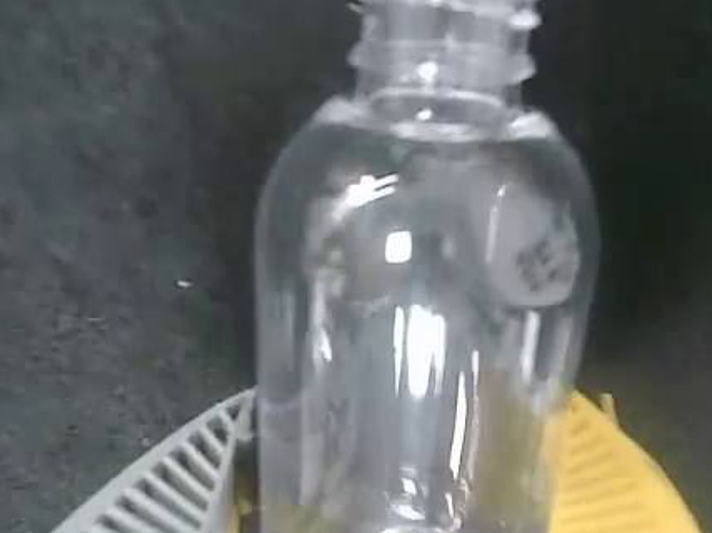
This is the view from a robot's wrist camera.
camera depth of the spot at 694,290	12.8 cm
camera-to-spot at 164,65 distance	10.9 cm
distance the spot at 699,169 to the spot at 164,65	8.2 cm
depth reading for the spot at 706,94	11.5 cm
